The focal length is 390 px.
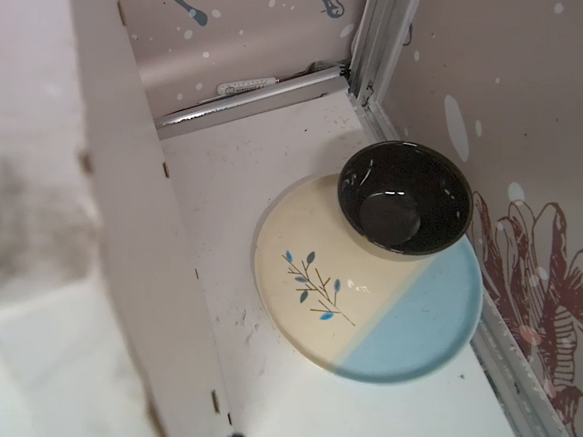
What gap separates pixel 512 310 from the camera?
18.04 inches

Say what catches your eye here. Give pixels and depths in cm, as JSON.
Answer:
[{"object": "plate", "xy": [372, 286], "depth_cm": 41.3}, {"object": "black bowl", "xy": [403, 203], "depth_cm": 43.8}]

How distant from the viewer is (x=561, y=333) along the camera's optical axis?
1.348ft

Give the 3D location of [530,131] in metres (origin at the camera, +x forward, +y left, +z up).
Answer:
(0.390, -0.188, 0.066)

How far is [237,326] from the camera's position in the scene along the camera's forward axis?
384 mm

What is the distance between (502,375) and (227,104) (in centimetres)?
42.2

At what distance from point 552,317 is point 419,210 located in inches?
5.44

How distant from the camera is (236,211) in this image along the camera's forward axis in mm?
444

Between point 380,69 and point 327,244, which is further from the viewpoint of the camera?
point 380,69

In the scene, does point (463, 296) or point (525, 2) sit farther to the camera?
point (463, 296)

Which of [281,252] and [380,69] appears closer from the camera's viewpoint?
[281,252]

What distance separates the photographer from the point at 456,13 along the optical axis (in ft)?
1.420

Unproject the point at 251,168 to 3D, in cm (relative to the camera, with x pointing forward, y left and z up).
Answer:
(47.3, 5.1, 5.6)

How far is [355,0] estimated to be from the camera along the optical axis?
1.747ft

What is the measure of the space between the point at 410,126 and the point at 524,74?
166mm

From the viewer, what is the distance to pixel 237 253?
0.420m

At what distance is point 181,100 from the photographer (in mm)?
527

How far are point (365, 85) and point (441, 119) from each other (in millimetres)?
120
